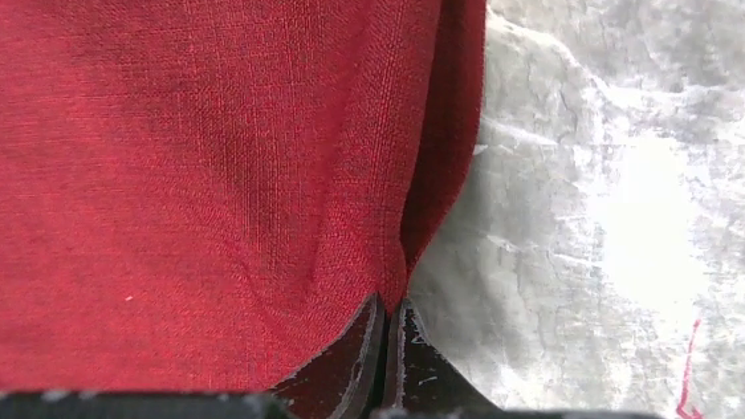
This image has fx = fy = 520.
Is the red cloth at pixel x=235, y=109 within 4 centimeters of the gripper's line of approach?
nope
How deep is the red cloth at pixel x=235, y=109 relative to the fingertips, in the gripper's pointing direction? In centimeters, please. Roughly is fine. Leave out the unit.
6
